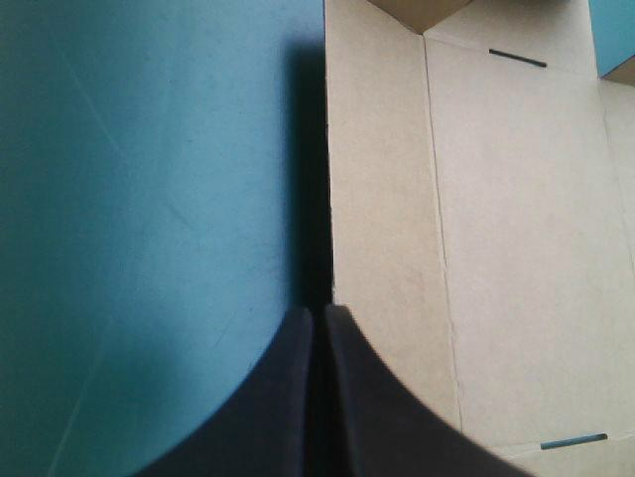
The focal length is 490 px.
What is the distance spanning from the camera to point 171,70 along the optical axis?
0.889 feet

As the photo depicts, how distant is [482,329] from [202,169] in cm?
20.0

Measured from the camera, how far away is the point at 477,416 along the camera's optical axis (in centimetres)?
29.7

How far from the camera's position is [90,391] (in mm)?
221

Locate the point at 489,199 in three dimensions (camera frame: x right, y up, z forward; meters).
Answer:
(0.122, 0.010, 0.342)

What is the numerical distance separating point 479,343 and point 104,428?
0.217 m

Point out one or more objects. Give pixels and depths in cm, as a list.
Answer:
- box (496, 229): 33.8 cm

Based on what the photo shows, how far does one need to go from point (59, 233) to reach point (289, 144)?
0.425 feet

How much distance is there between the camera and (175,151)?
0.261 meters

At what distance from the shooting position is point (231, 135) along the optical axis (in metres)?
0.275

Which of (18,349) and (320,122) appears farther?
(320,122)

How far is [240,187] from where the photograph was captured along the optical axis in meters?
0.270

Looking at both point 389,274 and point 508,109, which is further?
point 508,109

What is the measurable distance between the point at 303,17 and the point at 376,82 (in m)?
0.063

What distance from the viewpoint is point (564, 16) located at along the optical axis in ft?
1.389

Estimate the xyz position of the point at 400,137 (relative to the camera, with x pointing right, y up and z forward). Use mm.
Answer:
(56, 49, 317)

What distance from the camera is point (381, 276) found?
0.285 meters

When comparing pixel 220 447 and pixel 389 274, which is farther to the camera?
pixel 389 274
